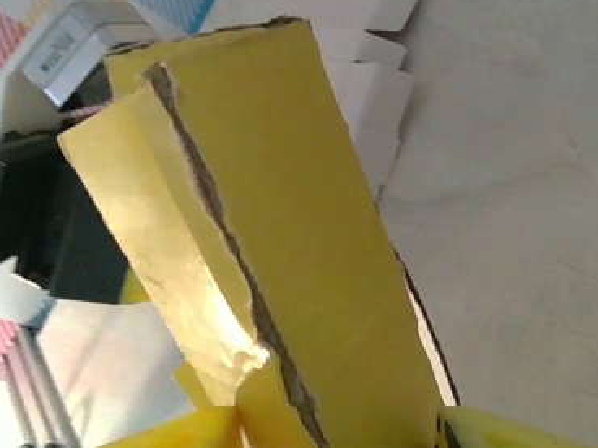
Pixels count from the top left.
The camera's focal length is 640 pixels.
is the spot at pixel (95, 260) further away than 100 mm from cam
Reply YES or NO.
YES.
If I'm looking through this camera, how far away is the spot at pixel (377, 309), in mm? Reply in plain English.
It's about 88 mm away.
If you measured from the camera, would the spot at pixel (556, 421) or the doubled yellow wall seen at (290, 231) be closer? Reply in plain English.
The doubled yellow wall seen at (290, 231), I think.
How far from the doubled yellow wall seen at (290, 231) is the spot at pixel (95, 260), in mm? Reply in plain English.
Best guess: 212 mm.
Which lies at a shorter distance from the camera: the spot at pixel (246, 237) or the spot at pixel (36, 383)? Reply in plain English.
Should be the spot at pixel (246, 237).
